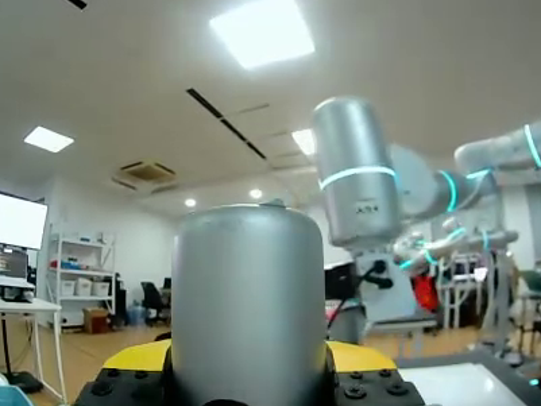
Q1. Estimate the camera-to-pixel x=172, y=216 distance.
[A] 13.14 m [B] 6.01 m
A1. [B]

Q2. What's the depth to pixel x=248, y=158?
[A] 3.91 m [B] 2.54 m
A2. [A]

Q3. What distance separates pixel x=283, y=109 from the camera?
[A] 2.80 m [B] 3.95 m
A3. [A]

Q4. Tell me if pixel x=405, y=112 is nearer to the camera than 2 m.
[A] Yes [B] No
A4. [B]

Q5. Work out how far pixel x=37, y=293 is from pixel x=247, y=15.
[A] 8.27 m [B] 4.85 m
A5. [B]

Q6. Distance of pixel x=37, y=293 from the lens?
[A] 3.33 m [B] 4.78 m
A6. [A]

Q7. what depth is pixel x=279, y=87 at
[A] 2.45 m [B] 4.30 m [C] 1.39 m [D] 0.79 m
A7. [A]

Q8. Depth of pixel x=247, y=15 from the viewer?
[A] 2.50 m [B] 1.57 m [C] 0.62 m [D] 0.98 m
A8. [B]

